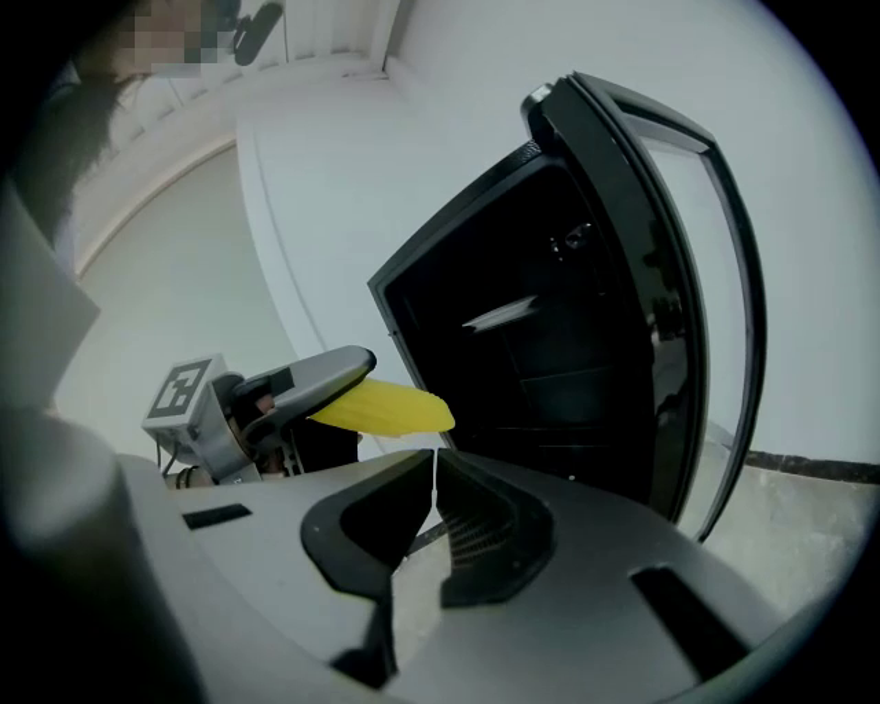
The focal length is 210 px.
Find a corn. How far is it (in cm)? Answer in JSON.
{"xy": [380, 407], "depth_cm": 15.0}
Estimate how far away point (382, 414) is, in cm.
14.9
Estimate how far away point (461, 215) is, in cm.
21.5
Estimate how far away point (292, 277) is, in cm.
65.1
